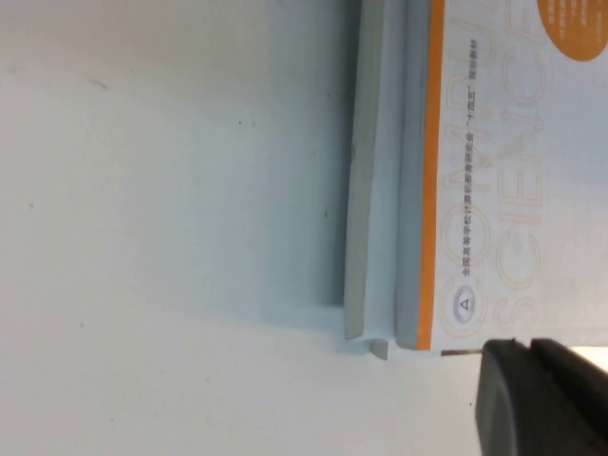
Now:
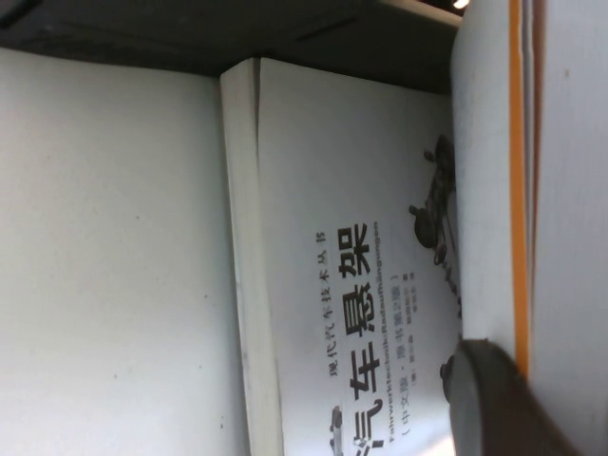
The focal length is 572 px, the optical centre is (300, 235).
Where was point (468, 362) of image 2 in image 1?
on the gripper
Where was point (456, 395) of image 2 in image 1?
on the gripper
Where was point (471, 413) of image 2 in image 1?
on the gripper
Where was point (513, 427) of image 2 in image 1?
on the gripper
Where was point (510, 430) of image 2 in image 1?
on the gripper
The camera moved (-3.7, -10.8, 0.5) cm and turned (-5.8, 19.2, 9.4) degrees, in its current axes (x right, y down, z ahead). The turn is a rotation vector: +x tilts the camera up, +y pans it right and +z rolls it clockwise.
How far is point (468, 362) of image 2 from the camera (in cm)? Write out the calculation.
In image 1: it moves with the camera, so can't triangulate
Depth ≈ 10.1 cm
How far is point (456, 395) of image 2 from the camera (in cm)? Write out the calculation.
In image 1: it moves with the camera, so can't triangulate
Depth ≈ 11.1 cm
